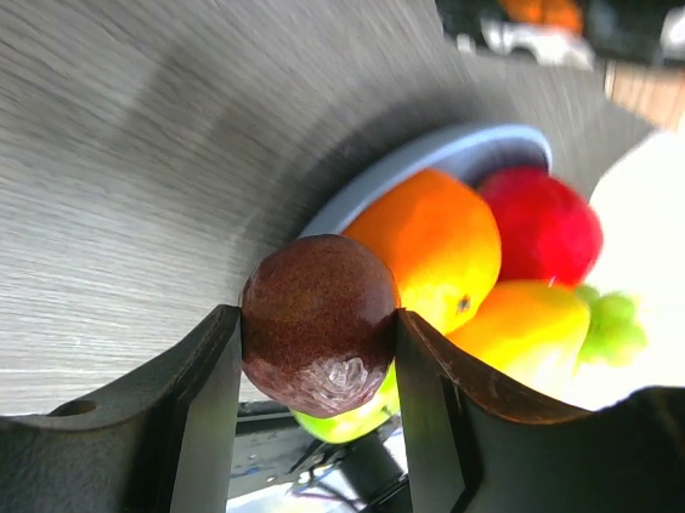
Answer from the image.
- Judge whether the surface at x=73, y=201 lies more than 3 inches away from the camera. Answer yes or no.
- yes
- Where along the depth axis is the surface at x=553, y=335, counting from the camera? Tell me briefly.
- 7.2 inches.
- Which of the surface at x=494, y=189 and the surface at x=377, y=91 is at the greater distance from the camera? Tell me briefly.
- The surface at x=494, y=189, I'd say.
